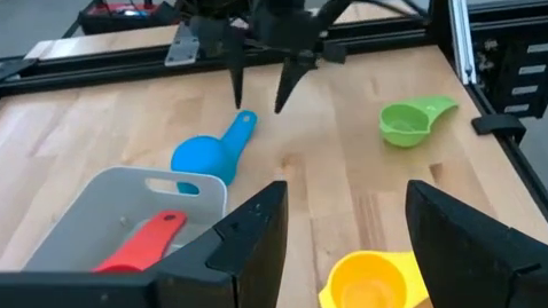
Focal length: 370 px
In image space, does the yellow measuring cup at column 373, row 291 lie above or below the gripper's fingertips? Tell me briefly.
The yellow measuring cup at column 373, row 291 appears below the gripper's fingertips in the image.
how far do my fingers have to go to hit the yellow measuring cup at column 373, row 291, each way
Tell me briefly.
Looks like 0.042 m right, 0.176 m down and 0.158 m forward.
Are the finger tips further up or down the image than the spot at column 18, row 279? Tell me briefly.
The finger tips are further up in the image.
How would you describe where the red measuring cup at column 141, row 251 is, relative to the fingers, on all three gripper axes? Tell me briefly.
0.152 m left, 0.137 m down and 0.159 m forward.
